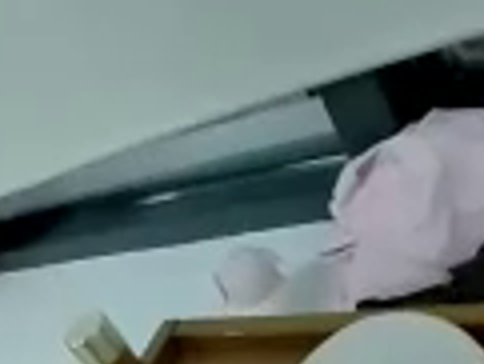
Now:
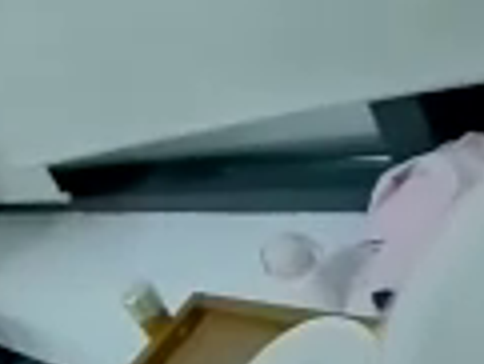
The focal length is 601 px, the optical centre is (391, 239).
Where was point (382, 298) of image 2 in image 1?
[369, 306]
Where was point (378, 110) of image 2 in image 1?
[324, 97]
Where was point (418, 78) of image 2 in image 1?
[359, 54]
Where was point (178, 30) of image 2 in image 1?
[88, 32]
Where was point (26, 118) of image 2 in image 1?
out of view
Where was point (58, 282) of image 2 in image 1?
out of view
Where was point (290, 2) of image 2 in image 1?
out of view
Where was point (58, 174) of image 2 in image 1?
out of view
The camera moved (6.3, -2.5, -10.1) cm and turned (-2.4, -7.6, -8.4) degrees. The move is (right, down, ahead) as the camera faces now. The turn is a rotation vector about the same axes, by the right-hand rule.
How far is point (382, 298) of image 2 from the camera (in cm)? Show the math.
Same point in image 1: (369, 306)
Lens distortion: small
Corrected for the turn = (369, 306) rotated by (2.4, 7.6, 8.4) degrees = (441, 283)
Shift in x = 441 − 382 = 59 px
Pixels from centre = 441 − 391 = 50 px
Depth = (focal length × move right − pixels from centre × move ahead) / shift = (601 × 6.3 − 50 × (-10.1)) / 59 = (3786.3 − (-505)) / 59 = 4291.3 / 59 = 72.7 cm
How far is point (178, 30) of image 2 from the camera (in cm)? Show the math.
Same point in image 1: (88, 32)
Lens distortion: too large to triangulate
Estimated depth ≈ 74.0 cm
